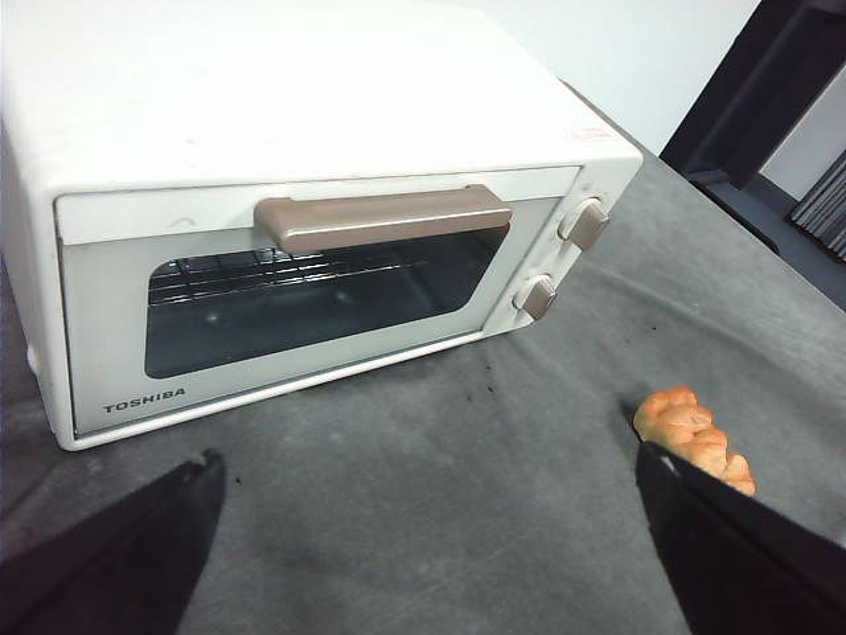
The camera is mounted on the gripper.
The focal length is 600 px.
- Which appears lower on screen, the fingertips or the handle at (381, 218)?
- The fingertips.
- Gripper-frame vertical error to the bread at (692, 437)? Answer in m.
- Down: 0.184 m.
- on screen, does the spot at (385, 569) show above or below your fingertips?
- Below.
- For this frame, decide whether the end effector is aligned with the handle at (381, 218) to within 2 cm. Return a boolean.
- False
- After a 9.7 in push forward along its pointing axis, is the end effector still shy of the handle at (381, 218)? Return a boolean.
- False
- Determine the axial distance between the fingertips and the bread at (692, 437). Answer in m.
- ~0.308 m.
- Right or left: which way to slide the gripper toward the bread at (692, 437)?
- Right.
